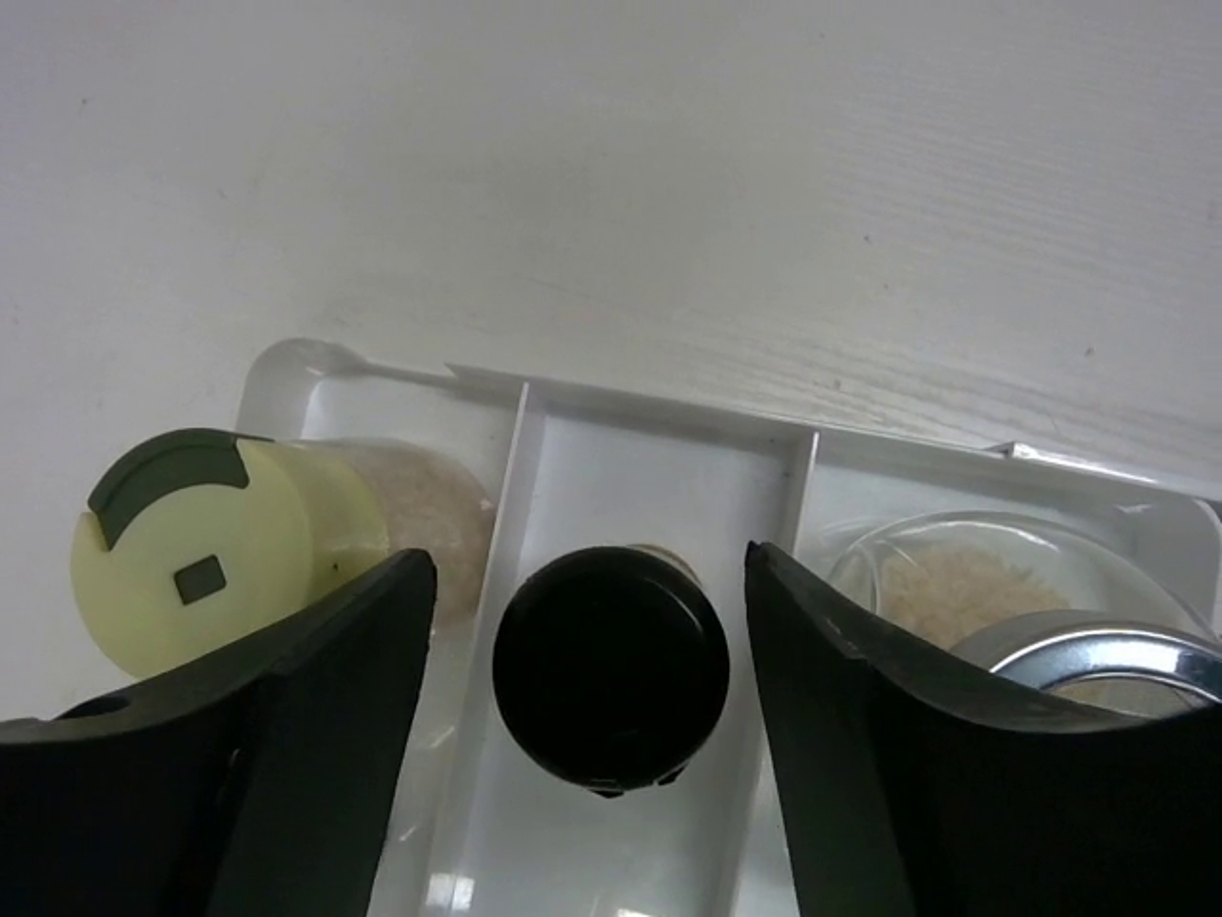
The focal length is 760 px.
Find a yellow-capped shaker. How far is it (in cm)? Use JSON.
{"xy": [191, 554], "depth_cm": 13.2}
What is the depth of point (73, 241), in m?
0.258
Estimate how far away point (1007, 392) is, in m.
0.230
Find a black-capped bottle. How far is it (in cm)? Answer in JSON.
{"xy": [611, 663], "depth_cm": 12.5}
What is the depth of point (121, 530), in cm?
13.4
